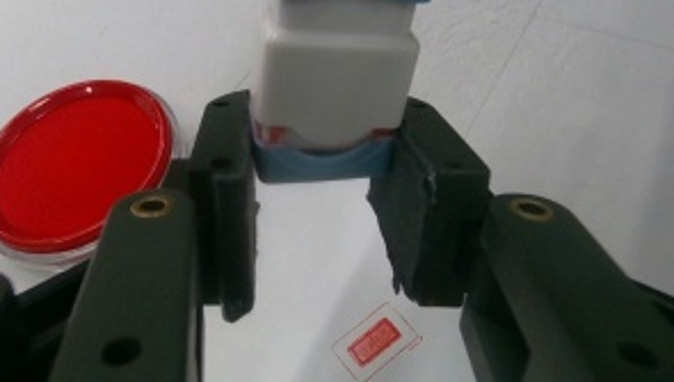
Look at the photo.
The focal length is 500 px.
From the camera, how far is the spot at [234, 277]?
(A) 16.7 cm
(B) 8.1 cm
(B)
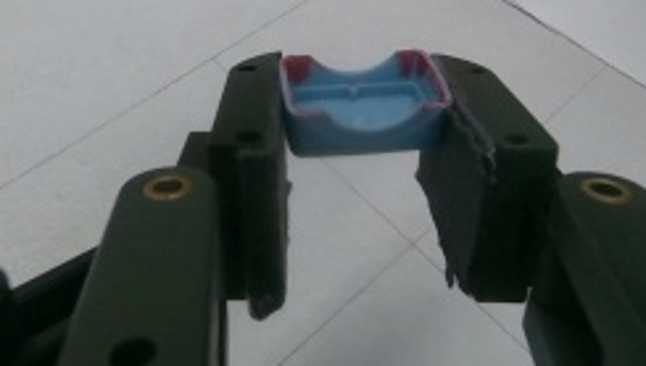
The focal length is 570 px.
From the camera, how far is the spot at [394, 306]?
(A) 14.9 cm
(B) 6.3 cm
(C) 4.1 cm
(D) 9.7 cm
(A)
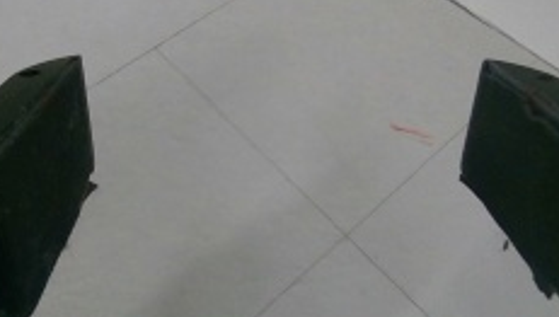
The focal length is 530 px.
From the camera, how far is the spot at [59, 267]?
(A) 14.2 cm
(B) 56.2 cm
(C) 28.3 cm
(A)
